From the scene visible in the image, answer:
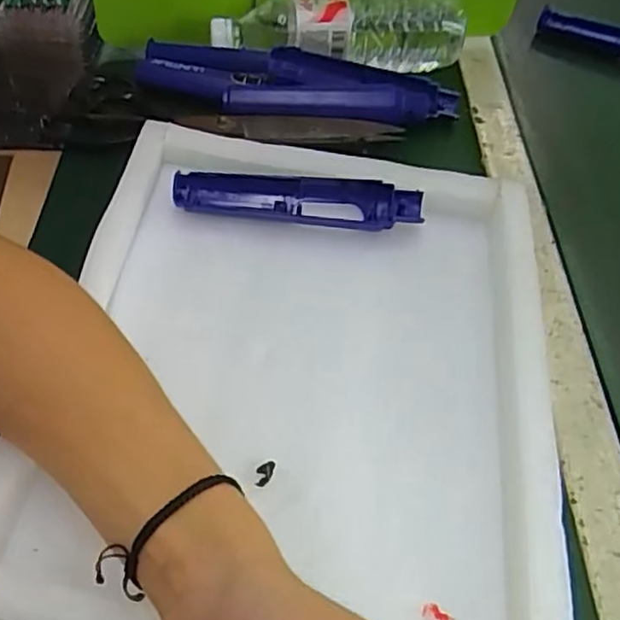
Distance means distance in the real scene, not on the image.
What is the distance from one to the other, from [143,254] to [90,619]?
0.24 m

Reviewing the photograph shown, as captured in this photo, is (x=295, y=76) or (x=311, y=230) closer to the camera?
(x=311, y=230)

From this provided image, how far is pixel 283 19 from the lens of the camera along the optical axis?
22.60 inches

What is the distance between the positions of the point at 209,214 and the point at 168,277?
63 millimetres

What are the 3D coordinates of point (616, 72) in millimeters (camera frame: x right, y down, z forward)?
(304, -238, 696)

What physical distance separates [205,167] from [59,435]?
252 millimetres

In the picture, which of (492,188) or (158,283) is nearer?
(158,283)

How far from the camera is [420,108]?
0.57 metres

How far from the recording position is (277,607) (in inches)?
7.86

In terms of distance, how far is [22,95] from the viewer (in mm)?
847

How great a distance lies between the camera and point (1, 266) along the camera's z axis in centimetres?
31.8

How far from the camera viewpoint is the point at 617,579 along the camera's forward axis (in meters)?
0.36

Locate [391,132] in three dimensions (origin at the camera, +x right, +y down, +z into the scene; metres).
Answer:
(0.065, -0.146, 0.550)

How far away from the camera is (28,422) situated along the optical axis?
28.4 centimetres

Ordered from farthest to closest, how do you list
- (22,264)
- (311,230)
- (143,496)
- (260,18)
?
1. (260,18)
2. (311,230)
3. (22,264)
4. (143,496)

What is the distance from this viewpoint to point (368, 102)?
563 mm

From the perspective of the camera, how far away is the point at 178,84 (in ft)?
1.89

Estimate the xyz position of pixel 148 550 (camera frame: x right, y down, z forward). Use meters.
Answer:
(-0.064, 0.095, 0.248)

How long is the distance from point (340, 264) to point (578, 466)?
0.19 m

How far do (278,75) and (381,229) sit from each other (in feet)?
0.61

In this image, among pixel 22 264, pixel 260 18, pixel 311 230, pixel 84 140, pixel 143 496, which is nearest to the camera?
pixel 143 496

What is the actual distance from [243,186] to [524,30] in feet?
1.36

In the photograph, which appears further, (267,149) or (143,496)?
(267,149)
